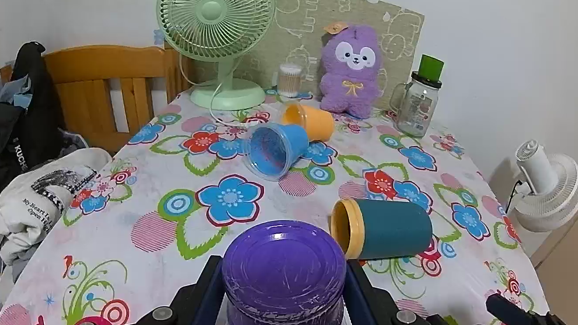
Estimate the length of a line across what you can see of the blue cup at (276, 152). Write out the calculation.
Actual size ≈ 7.8 cm
Edges: (274, 180), (279, 124)
Apparent size = √((279 - 274)² + (180 - 124)²) = 56 px
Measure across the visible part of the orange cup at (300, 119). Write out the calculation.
Actual size ≈ 9.1 cm
Edges: (283, 114), (333, 131)
Apparent size = √((333 - 283)² + (131 - 114)²) = 53 px
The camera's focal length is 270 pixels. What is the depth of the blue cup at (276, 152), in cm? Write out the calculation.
Depth = focal length · actual size / apparent size = 270 · 7.8 / 56 = 37.6 cm
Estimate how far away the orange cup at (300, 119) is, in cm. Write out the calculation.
Depth = focal length · actual size / apparent size = 270 · 9.1 / 53 = 46.4 cm
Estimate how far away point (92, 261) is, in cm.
23.7
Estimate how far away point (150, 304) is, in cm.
21.8
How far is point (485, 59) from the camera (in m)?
0.527
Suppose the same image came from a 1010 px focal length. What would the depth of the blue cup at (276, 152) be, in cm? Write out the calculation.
Depth = focal length · actual size / apparent size = 1010 · 7.8 / 56 = 140.7 cm
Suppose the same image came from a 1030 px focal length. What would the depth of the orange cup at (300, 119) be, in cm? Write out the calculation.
Depth = focal length · actual size / apparent size = 1030 · 9.1 / 53 = 176.8 cm
